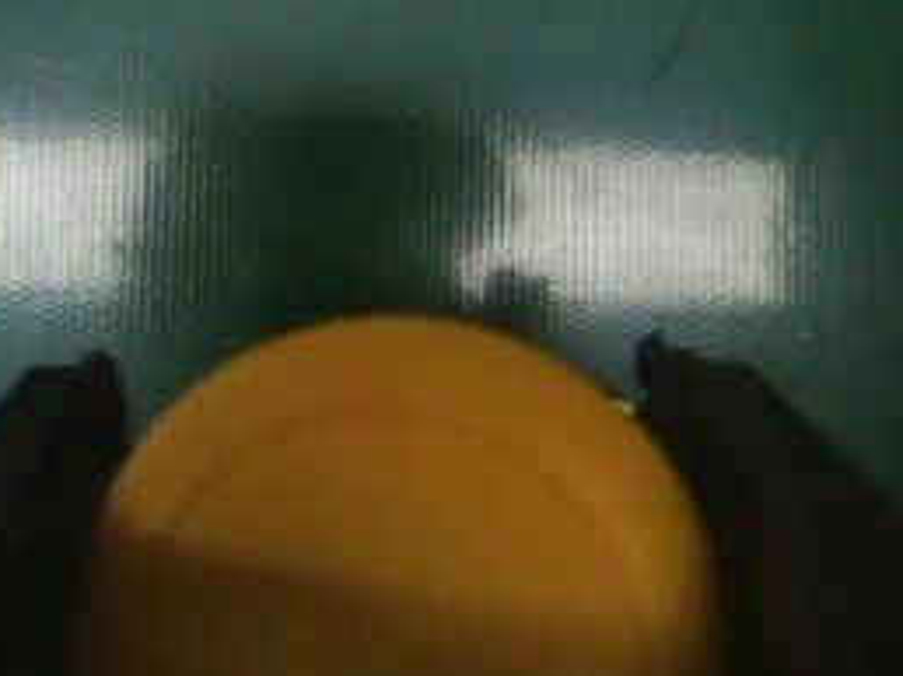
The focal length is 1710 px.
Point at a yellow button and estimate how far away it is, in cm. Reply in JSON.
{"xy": [407, 604], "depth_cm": 10.2}
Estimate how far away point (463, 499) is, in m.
0.104
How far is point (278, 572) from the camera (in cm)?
10.3
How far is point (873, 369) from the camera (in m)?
0.183
